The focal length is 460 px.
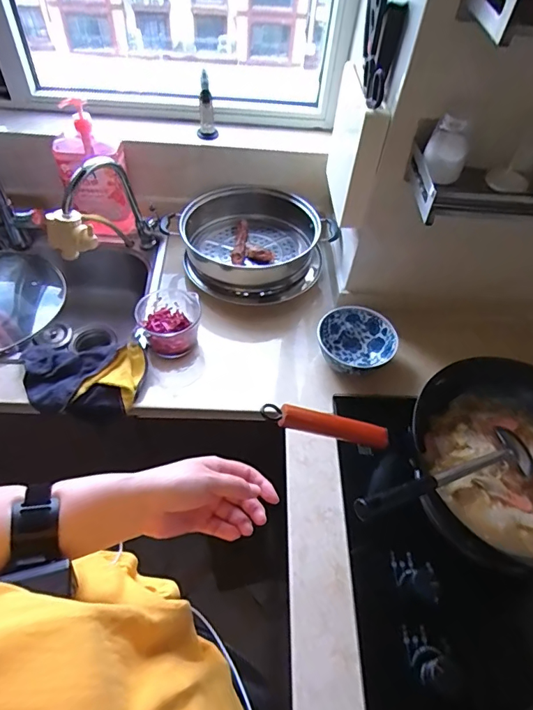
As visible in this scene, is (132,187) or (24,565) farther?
(132,187)

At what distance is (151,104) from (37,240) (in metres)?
0.39

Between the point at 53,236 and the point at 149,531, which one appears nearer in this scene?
the point at 149,531

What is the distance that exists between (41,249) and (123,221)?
0.19 m

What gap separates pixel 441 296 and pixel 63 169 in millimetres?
811

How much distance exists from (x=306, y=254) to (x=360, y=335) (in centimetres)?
19.4

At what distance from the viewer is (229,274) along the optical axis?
93.3 cm

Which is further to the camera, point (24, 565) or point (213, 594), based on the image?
point (213, 594)

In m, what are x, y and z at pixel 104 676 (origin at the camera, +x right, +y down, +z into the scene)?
(-0.094, 0.188, 0.269)

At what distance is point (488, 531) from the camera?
0.63 meters

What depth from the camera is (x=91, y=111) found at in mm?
974

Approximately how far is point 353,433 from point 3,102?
104.7 cm

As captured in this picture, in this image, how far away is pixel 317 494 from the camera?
0.72 m

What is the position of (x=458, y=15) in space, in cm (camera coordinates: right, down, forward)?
(23.2, -41.0, 55.7)

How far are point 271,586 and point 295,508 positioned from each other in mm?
653

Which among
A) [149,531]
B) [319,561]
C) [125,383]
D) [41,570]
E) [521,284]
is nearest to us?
[41,570]

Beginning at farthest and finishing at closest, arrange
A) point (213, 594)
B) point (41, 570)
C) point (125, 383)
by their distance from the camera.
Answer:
point (213, 594) > point (125, 383) > point (41, 570)

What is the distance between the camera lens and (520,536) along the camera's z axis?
0.62 meters

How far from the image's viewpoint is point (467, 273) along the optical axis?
0.91 m

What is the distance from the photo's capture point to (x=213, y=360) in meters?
1.05

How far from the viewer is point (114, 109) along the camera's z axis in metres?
1.01

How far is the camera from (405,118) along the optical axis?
0.66 meters

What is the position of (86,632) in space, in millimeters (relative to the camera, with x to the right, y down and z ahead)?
(-109, 168, 279)
